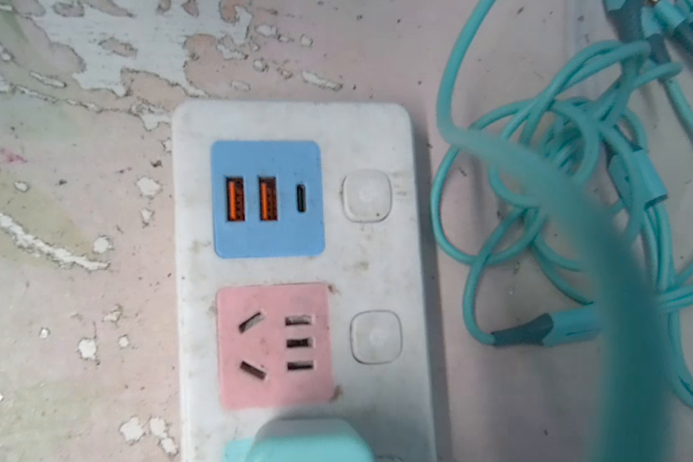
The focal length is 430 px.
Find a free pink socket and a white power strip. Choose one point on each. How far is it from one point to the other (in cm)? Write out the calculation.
Free pink socket: at (272, 320), depth ≈ 12.5 cm
White power strip: at (251, 207), depth ≈ 12.8 cm
Offset across the image ≈ 3.2 cm
Depth offset = 12.8 - 12.5 = 0.3 cm
Distance = √(offset across the image² + depth offset²) = √(3.2² + 0.3²) = 3.2 cm
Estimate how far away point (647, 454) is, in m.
0.176
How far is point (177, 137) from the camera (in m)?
0.127
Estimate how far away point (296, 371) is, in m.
0.124
